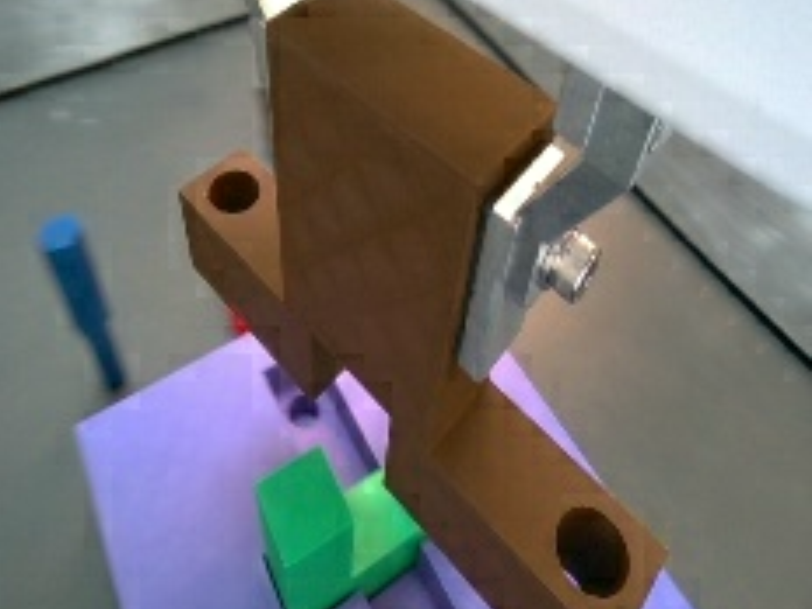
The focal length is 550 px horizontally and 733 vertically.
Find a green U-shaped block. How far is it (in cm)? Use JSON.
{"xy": [323, 544], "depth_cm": 20.6}
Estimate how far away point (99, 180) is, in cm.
46.3
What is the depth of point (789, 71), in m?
0.057
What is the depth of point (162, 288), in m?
0.407
